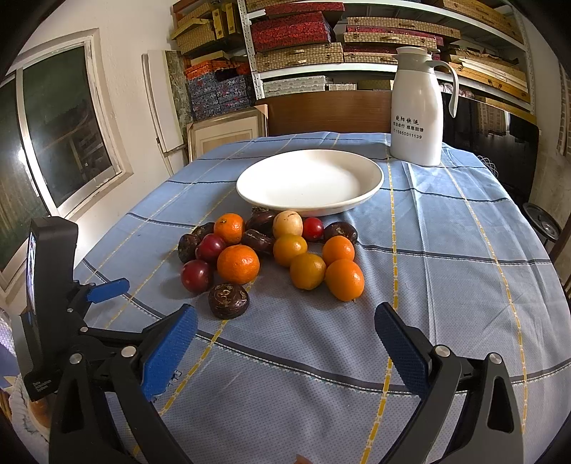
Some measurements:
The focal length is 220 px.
Could you estimate how far point 130,270 is from the camera (cm)? Write numbers in words.

Twenty-nine centimetres

Estimate the camera's range to point 140,109. [cm] Write numbers in words.

One hundred two centimetres

Camera-to-point 339,131 range (cm)? Write numbers in words.

One hundred sixteen centimetres

How far into the scene is point 247,95, counting from the camera (cm)? Write numbers in words.

One hundred twenty-five centimetres

What's the camera's distance to point 439,240 (cm)? Write numbers in words.

Twenty-four centimetres

What is the depth value of point 390,182 (cm)? Write numbers in words.

Thirty-eight centimetres

Checking: how far is point 130,270 from point 461,221 (cm)? Write numbers in words.

Fifty-four centimetres

What's the camera's distance to point 461,221 (cm)? Write numbers in words.

Twenty-six centimetres

